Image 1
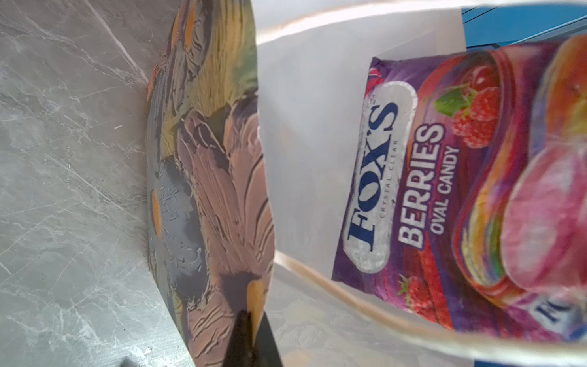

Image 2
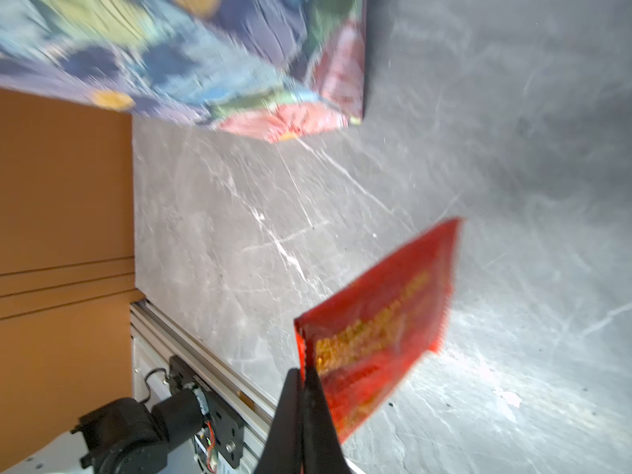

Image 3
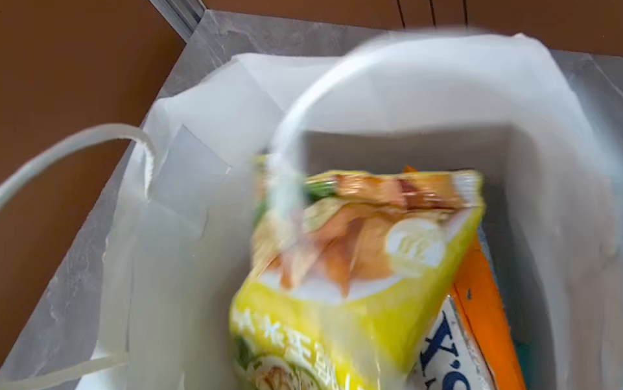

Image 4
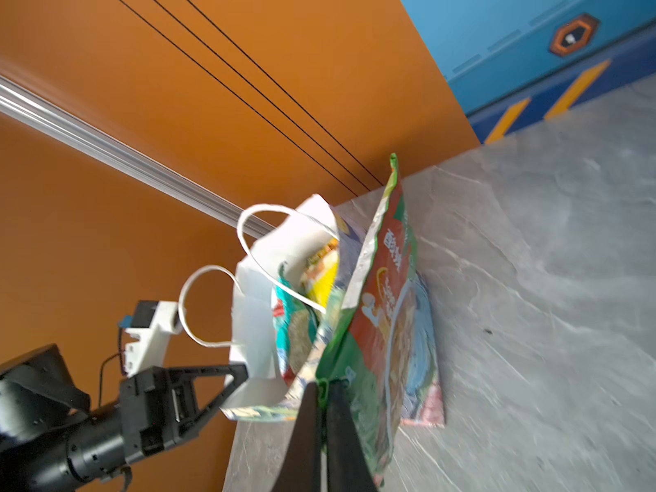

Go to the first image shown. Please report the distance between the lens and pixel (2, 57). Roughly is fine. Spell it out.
Two hundred eleven millimetres.
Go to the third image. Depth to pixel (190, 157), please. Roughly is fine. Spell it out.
Two hundred eight millimetres.
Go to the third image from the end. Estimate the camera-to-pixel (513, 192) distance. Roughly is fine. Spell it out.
One hundred sixty-four millimetres.
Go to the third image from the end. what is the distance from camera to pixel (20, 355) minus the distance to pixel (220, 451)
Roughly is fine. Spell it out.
Eighty-two millimetres.
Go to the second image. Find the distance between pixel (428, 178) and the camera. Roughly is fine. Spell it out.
One hundred ninety-two millimetres.
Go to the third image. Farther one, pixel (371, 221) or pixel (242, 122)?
Pixel (242, 122).
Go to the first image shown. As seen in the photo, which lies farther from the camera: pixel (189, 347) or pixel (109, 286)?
Pixel (109, 286).
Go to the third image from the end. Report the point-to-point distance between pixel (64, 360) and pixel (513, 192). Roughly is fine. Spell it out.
Seven hundred sixty-four millimetres.
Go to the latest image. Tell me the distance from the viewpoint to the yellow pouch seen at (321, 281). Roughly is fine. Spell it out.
Three hundred twenty-six millimetres.
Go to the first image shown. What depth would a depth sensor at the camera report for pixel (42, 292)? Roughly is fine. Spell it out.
Two hundred twenty-nine millimetres.
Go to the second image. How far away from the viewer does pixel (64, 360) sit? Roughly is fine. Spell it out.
Five hundred sixteen millimetres.
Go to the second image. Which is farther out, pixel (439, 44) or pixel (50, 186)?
Pixel (50, 186).
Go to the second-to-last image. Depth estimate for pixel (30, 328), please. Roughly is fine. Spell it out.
Five hundred fifty-two millimetres.
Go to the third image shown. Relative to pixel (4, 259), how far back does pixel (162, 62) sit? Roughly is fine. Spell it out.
One hundred eighteen millimetres.
